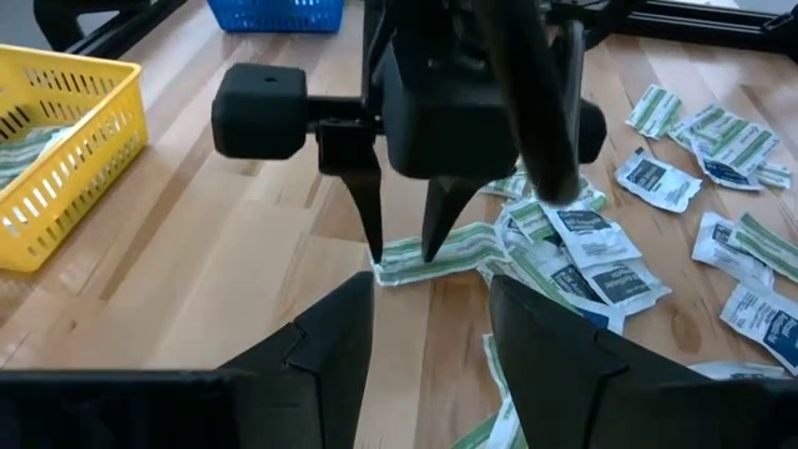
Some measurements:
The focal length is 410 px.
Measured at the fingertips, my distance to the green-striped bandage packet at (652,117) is 14.7 inches.
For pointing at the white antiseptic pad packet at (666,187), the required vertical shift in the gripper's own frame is down.
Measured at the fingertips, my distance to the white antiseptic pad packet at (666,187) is 11.4 inches.
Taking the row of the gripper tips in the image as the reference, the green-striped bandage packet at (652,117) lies above it.
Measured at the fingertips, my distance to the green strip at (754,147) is 15.9 inches.
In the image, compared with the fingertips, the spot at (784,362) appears lower.
